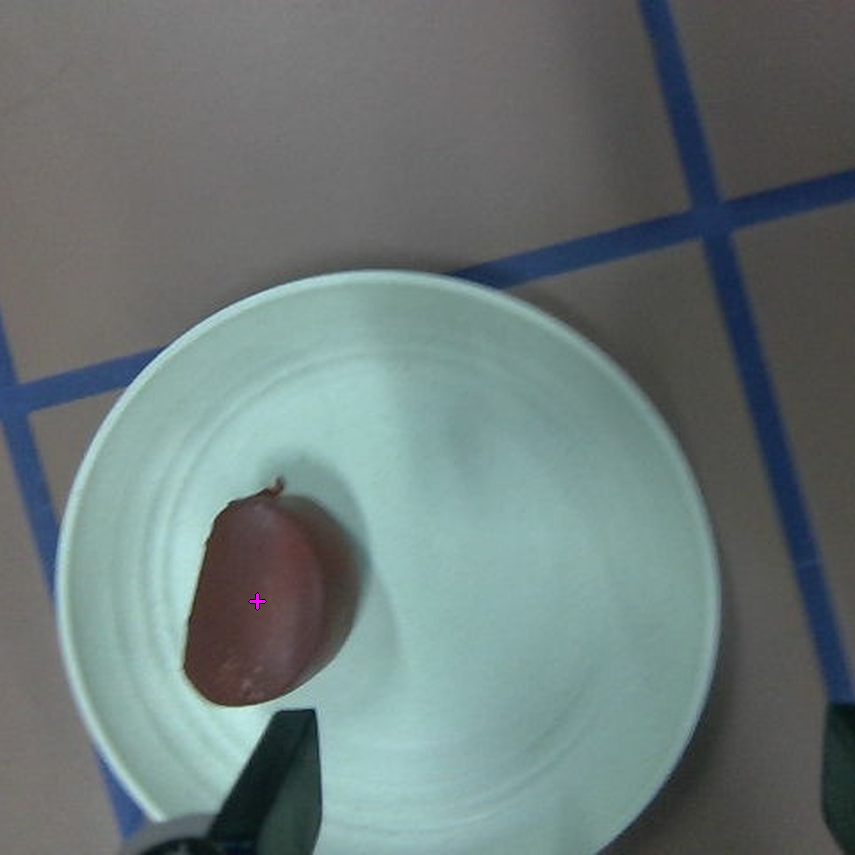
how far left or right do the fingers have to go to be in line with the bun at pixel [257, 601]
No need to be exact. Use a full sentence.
Taken left-right from the claw, the bun at pixel [257, 601] is located 3 inches left.
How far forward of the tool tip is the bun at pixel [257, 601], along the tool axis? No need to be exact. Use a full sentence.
The forward offset of the bun at pixel [257, 601] from the gripper's fingertips along the gripper's axis is 3 inches.
